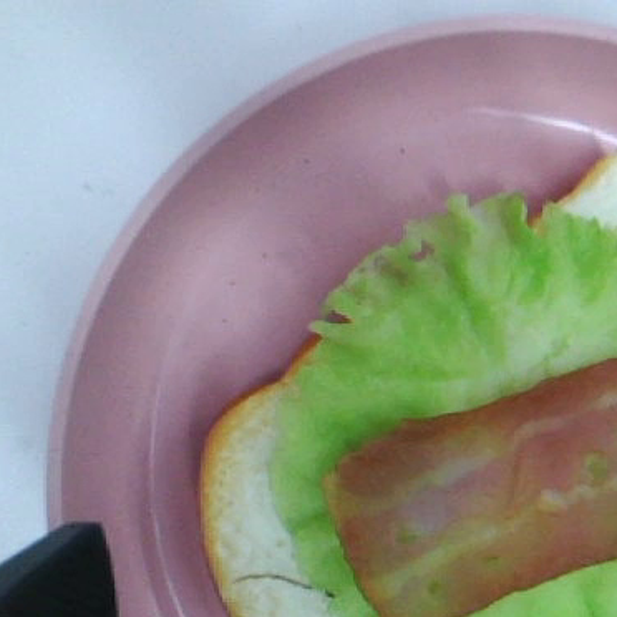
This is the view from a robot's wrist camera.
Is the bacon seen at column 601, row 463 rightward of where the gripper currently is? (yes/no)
yes
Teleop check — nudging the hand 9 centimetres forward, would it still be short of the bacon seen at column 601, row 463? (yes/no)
no
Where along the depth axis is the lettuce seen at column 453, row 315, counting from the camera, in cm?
18.4 centimetres
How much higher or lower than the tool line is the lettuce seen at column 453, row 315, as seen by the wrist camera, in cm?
1.7 centimetres up
